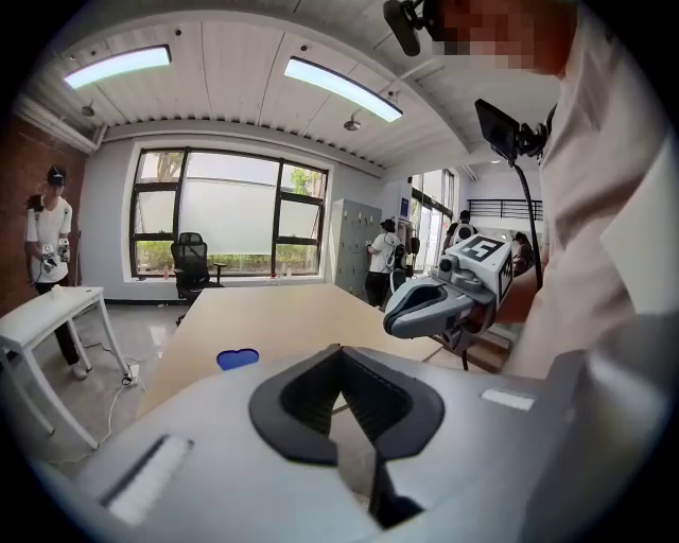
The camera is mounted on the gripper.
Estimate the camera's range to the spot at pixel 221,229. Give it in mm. Around 2484 mm.
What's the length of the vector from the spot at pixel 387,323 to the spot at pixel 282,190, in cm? Around 332.3 cm.
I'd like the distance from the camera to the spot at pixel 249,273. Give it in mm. Around 2891 mm.
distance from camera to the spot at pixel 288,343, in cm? Around 56.9 cm.
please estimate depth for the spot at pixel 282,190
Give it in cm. Around 286.8 cm.
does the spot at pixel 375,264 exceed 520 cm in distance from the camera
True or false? False.
